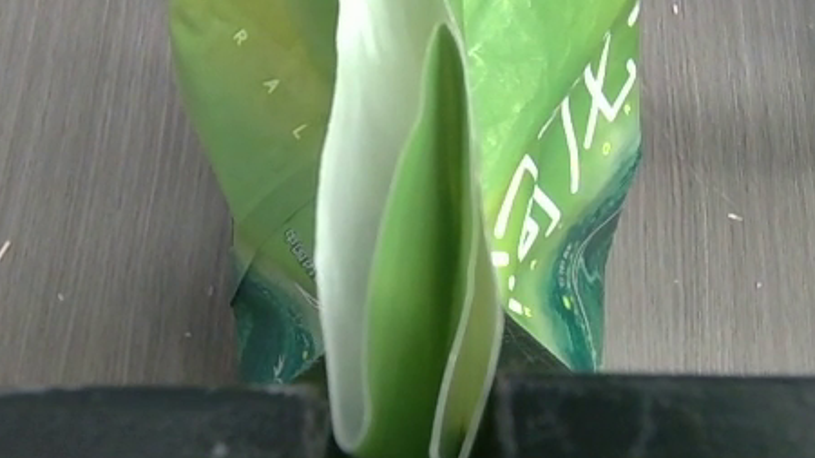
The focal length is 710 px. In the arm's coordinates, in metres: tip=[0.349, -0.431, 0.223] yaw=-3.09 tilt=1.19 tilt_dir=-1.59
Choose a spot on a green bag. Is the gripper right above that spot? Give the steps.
Green bag: at (404, 13)
Spot straight below the gripper: (371, 348)
Gap right in the image ≈ -0.016 m, after correcting for the viewing angle (in raw pixels, the point is right of the landing spot)
Gap up in the image ≈ 0.022 m
Image right, in the arm's axes = (cos(yaw), sin(yaw)) = (cos(-3.09), sin(-3.09)) = (-0.999, -0.052)
Image up, in the arm's axes = (-sin(yaw), cos(yaw)) = (0.052, -0.999)
Move = gap right × image right + gap up × image up = -0.016 × (-0.999, -0.052) + 0.022 × (0.052, -0.999) = (0.017, -0.021) m
New position = tip + move = (0.349, -0.431) + (0.017, -0.021) = (0.366, -0.452) m
Length of the move = √(0.017² + (-0.021)²) = 0.027 m
Lined up (within 0.02 m)? 0.027 ≥ 0.02, so no
